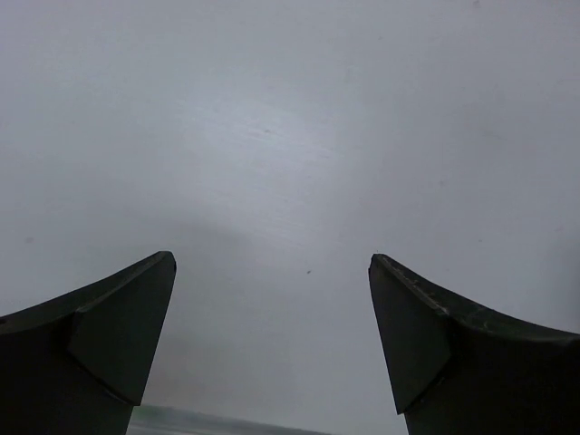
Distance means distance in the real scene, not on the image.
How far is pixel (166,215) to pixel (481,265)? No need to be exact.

About 15 inches

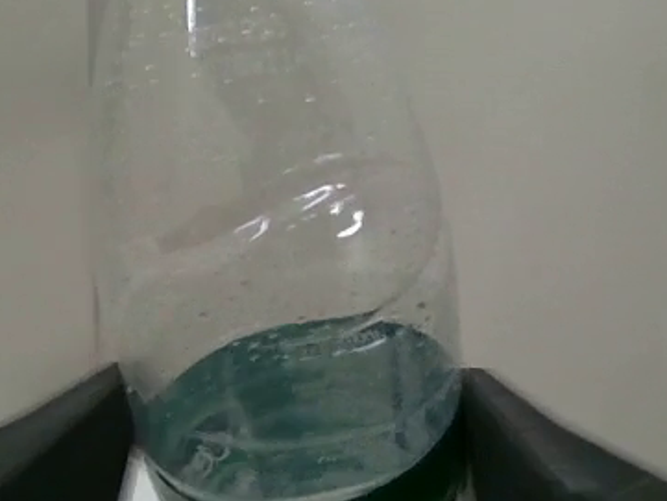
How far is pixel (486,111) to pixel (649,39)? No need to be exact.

About 4 inches

